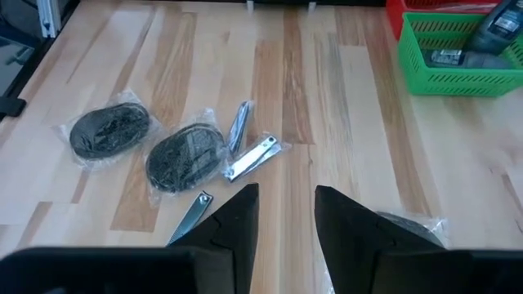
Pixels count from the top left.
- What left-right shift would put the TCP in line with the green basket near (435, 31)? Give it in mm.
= 240 to the right
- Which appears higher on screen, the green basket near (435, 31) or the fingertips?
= the green basket near (435, 31)
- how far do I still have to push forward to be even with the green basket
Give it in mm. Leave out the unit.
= 323
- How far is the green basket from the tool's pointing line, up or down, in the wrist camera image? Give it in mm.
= 80 up
